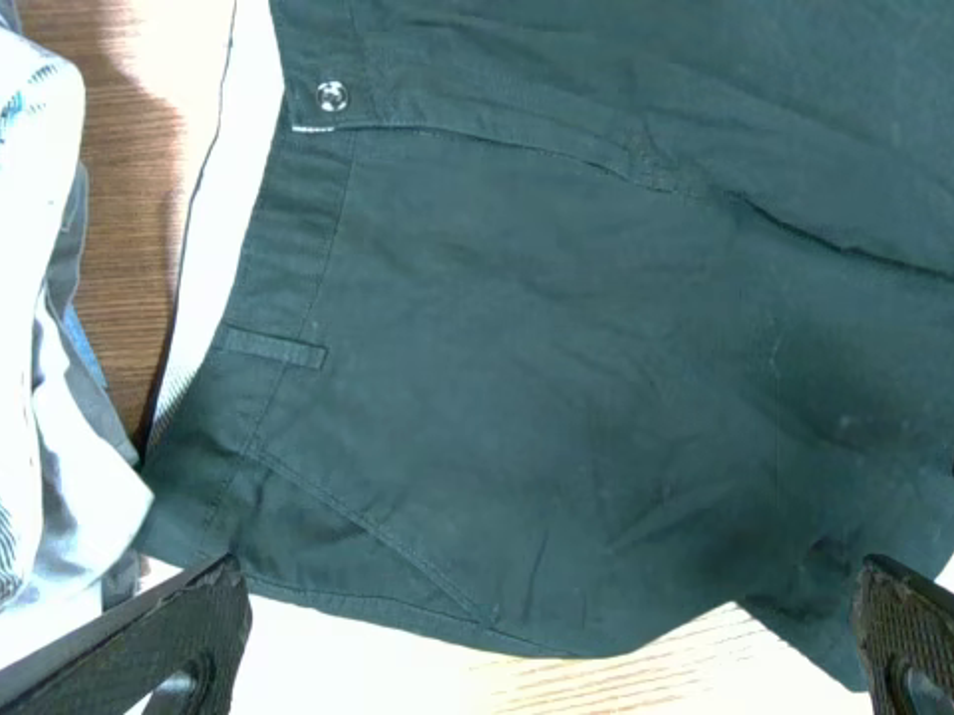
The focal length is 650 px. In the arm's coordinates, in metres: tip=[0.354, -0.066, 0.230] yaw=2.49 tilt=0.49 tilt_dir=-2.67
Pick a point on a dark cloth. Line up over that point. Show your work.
Dark cloth: at (636, 326)
Spot straight below the gripper: (446, 416)
Gap right in the image ≈ 0.103 m
Gap up in the image ≈ 0.047 m
Image right, in the arm's axes = (cos(yaw), sin(yaw)) = (cos(2.49), sin(2.49)) = (-0.795, 0.606)
Image up, in the arm's axes = (-sin(yaw), cos(yaw)) = (-0.606, -0.795)
Move = gap right × image right + gap up × image up = 0.103 × (-0.795, 0.606) + 0.047 × (-0.606, -0.795) = (-0.110, 0.025) m
Target = tip + move = (0.354, -0.066) + (-0.110, 0.025) = (0.244, -0.041) m
Distance to move = √((-0.110)² + 0.025²) = 0.113 m
Lined up before moving (within 0.02 m)? 0.113 ≥ 0.02, so no
